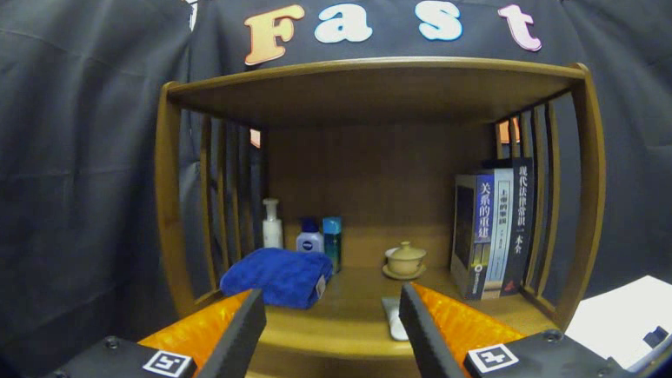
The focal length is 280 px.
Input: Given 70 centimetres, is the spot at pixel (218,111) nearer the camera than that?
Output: Yep.
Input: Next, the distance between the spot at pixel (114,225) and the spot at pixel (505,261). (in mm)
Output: Approximately 976 millimetres.
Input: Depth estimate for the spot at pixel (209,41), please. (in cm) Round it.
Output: Approximately 93 centimetres.
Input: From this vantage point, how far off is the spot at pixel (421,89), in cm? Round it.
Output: Approximately 37 centimetres.
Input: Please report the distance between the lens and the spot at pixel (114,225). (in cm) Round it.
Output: Approximately 66 centimetres.
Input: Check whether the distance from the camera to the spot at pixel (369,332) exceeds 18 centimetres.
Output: Yep.
